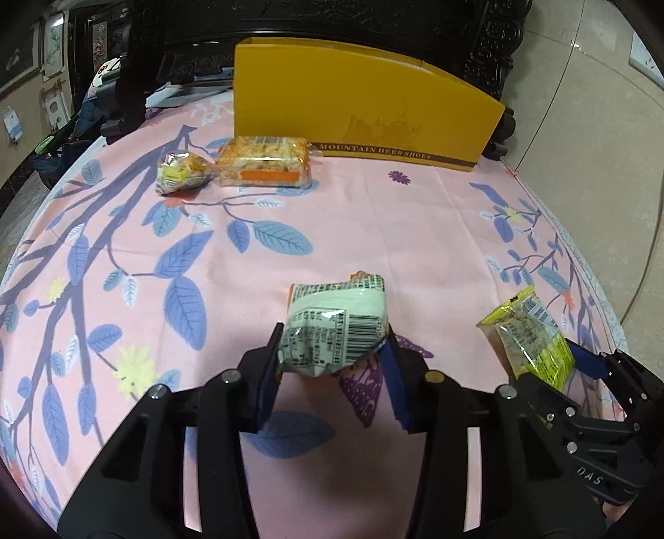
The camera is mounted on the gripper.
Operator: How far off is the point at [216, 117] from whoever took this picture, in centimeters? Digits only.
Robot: 29.6
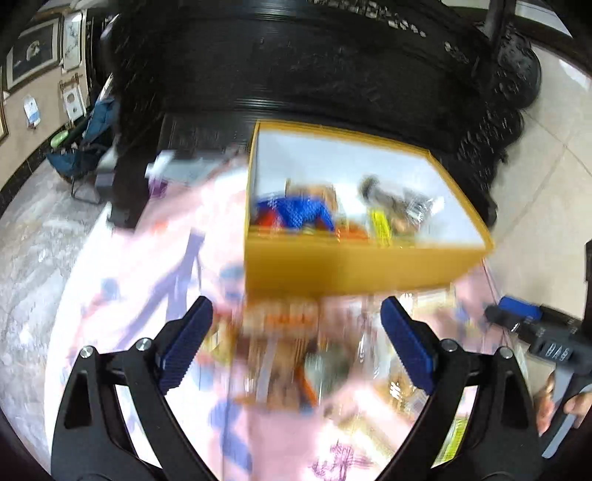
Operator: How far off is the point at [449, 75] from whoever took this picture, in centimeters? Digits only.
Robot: 28.2
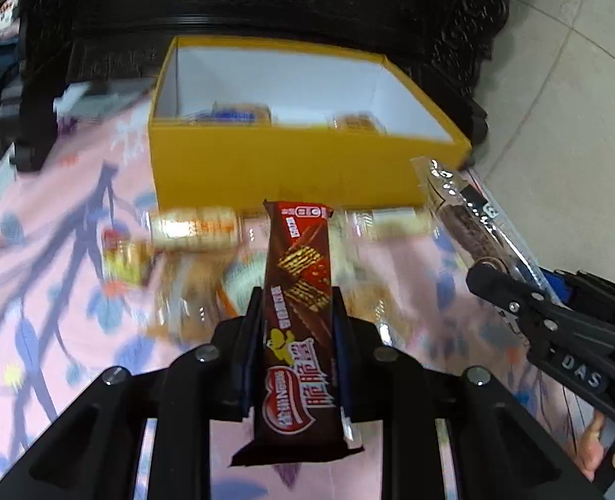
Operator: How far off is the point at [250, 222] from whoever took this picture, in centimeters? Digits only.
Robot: 31.2
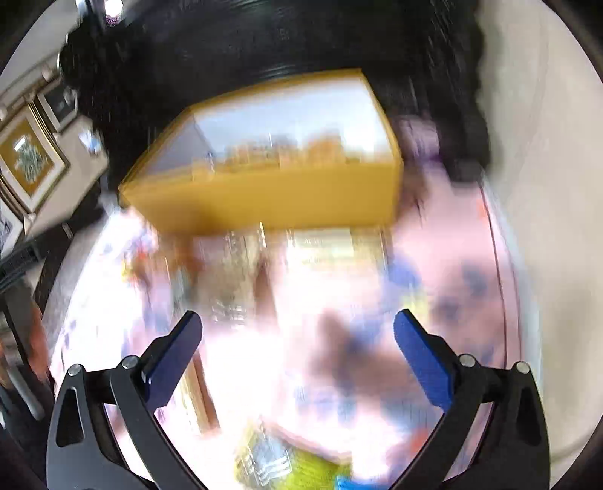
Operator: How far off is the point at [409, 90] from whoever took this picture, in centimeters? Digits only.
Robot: 30.1
